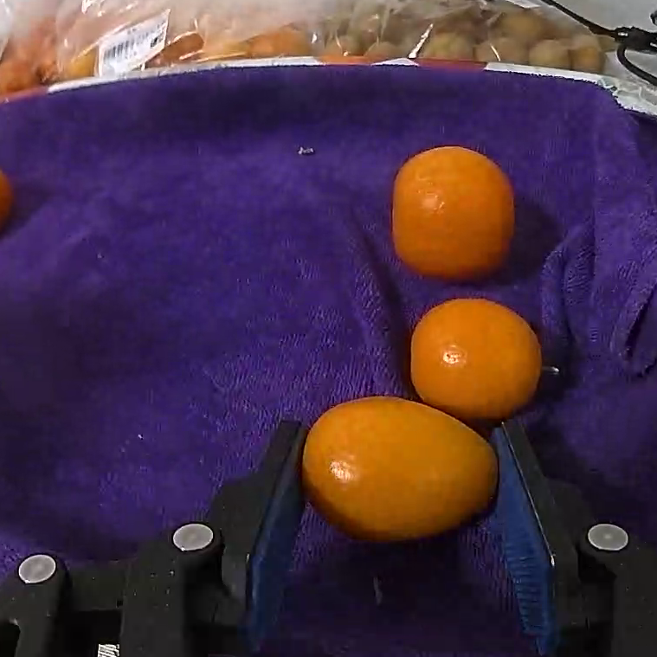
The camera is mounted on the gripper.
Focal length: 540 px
Edge to edge, the kumquat spans 4 centimeters.
The scene depth at the kumquat is 10 centimeters.
